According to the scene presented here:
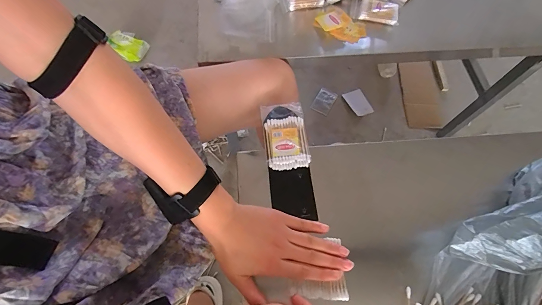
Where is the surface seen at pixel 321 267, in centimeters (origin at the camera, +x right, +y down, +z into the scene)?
(6.3, 14.1, 34.7)

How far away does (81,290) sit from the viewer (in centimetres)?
33.9

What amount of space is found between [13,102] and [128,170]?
0.148m

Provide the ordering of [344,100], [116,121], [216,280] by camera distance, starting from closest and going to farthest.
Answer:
1. [116,121]
2. [216,280]
3. [344,100]

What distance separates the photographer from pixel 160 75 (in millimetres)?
407

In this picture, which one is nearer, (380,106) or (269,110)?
(269,110)

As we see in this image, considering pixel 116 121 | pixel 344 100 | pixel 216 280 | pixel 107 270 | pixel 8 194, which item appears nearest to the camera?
pixel 116 121

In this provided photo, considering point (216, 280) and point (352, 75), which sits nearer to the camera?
point (216, 280)

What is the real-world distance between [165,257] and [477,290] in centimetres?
42.6

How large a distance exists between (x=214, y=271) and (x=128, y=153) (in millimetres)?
614

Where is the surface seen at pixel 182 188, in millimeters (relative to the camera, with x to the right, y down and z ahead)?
(-95, 39, 309)

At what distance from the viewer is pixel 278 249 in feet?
1.126

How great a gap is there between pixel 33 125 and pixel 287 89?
347 mm

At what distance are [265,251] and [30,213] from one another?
25.5 cm

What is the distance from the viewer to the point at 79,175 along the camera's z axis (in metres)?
0.357

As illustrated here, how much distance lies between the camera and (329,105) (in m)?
1.044

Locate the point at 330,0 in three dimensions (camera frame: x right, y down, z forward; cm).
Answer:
(12.2, -31.2, 57.6)

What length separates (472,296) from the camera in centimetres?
34.0

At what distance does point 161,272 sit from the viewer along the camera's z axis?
0.424 meters

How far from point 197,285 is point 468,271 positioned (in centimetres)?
58.9

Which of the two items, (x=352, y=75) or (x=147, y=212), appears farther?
(x=352, y=75)

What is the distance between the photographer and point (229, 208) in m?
0.341

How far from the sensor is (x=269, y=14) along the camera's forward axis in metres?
0.543
